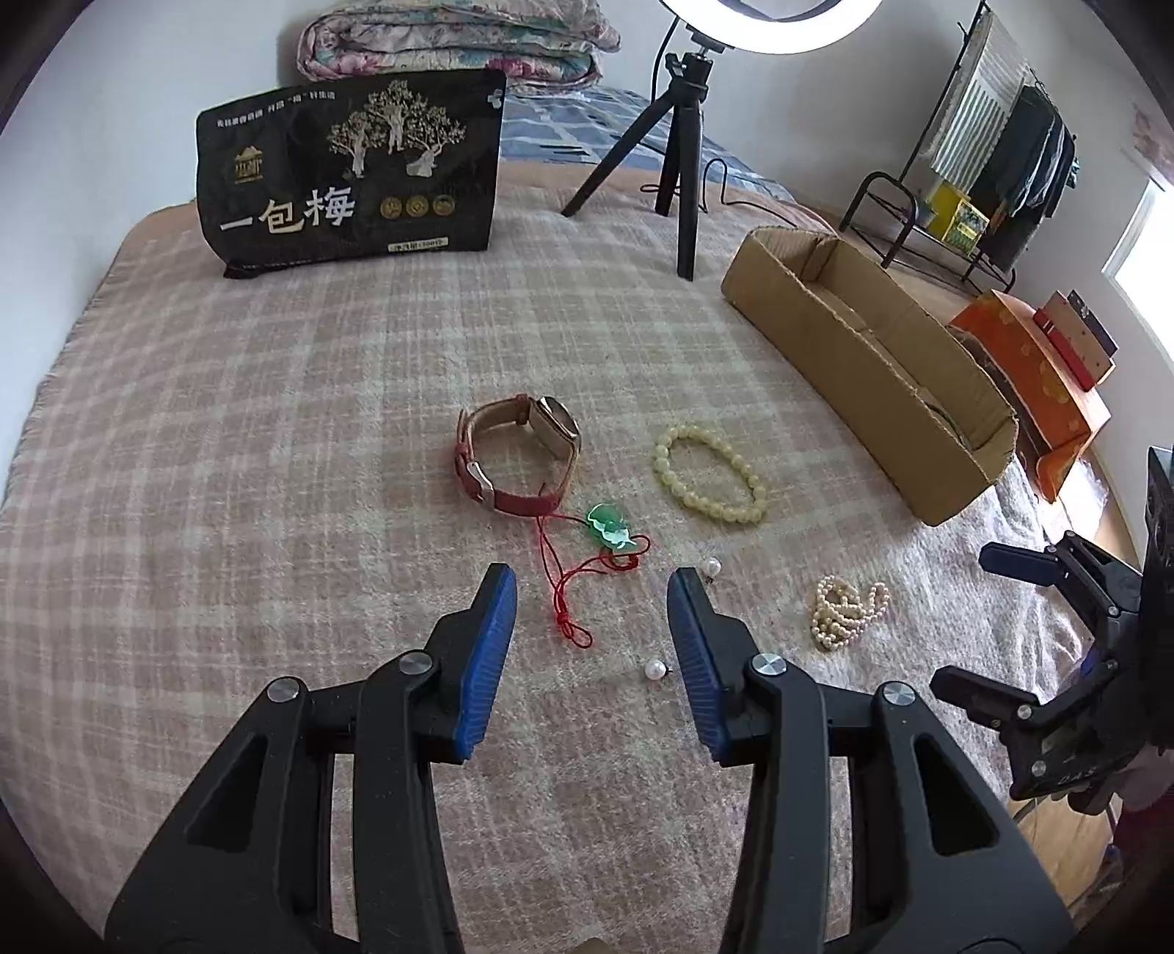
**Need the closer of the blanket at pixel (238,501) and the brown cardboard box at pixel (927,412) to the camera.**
The blanket.

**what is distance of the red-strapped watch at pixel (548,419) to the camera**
21.2 cm.

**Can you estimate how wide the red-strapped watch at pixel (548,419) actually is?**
5.6 cm.

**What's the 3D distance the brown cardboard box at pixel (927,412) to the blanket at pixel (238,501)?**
38.2 cm.

